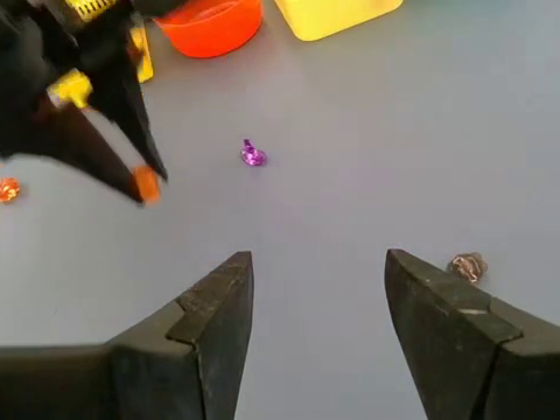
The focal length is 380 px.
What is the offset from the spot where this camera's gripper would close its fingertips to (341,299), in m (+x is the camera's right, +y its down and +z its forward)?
(0.026, 0.035, 0.118)

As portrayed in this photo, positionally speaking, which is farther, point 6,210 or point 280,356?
point 6,210

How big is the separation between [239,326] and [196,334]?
0.086ft

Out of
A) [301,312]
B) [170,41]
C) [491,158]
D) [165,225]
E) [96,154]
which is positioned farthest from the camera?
[170,41]

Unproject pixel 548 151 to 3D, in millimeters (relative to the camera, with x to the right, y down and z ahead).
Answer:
(177, -39, 247)

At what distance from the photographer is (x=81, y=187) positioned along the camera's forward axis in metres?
0.34

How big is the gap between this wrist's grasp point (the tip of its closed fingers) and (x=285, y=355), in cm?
12.6

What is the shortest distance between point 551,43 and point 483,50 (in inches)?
1.93

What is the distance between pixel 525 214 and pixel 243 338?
210mm

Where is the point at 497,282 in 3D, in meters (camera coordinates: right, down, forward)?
(0.121, 0.041, 0.211)

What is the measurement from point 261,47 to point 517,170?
26.5cm

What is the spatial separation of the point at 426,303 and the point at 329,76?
294mm

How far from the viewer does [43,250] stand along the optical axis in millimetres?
307

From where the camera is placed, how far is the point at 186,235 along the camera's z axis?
0.922 ft

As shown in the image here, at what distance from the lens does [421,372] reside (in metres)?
0.09

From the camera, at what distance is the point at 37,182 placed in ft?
1.17

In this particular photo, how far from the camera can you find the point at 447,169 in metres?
0.26

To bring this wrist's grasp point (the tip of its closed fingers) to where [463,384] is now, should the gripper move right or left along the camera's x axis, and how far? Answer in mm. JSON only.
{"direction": "right", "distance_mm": 22}

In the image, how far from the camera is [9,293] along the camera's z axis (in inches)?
11.41

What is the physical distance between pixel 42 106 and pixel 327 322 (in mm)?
190

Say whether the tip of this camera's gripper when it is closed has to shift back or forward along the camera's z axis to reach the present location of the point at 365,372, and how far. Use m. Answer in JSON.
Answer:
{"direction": "forward", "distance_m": 0.093}

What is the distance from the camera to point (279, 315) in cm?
23.1

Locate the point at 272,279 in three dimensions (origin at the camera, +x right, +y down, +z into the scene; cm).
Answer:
(-0.5, 4.4, 24.5)

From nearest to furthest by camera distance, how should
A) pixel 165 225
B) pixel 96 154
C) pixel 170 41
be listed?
1. pixel 96 154
2. pixel 165 225
3. pixel 170 41

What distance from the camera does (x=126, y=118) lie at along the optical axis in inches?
8.07

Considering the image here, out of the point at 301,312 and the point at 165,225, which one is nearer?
the point at 301,312
